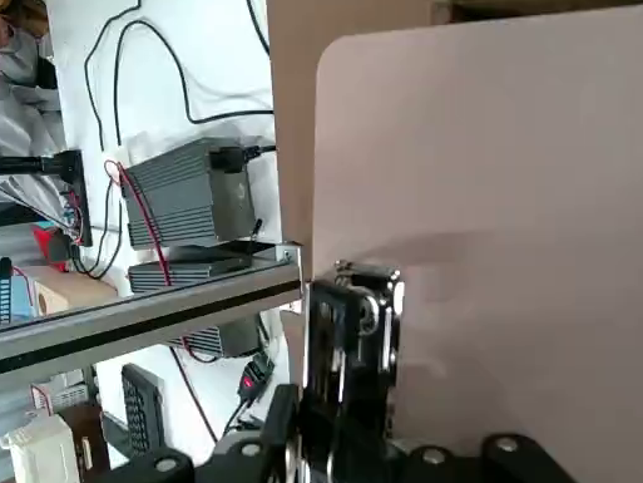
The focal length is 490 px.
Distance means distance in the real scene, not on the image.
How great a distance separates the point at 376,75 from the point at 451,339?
69 millimetres

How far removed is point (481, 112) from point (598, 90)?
0.95 inches

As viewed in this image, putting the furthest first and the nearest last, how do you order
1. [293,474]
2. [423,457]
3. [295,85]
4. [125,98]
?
[125,98], [295,85], [293,474], [423,457]

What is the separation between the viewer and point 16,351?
348 millimetres

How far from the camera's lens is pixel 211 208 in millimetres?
564

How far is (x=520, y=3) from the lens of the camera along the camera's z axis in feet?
0.53

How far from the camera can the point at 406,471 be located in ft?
0.33

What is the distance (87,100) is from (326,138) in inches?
36.62

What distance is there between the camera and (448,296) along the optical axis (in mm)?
121

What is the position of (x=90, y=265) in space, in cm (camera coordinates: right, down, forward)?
(-48.6, 5.1, 103.8)

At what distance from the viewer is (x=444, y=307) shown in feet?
0.40

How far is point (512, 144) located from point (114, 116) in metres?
0.86

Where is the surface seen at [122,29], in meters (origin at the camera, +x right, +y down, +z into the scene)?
(-0.313, -0.333, 0.778)

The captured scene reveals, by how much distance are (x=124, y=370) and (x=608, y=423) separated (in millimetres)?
990

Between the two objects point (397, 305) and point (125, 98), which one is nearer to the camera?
point (397, 305)

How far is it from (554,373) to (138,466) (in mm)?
95

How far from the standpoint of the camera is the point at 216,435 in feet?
2.52

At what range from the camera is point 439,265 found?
12.1cm

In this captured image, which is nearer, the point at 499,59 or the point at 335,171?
the point at 499,59

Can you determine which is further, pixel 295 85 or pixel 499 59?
pixel 295 85

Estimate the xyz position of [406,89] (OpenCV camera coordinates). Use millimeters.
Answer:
(21, -38, 121)

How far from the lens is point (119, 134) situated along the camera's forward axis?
0.85 m

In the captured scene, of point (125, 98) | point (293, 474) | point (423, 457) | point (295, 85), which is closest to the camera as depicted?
point (423, 457)
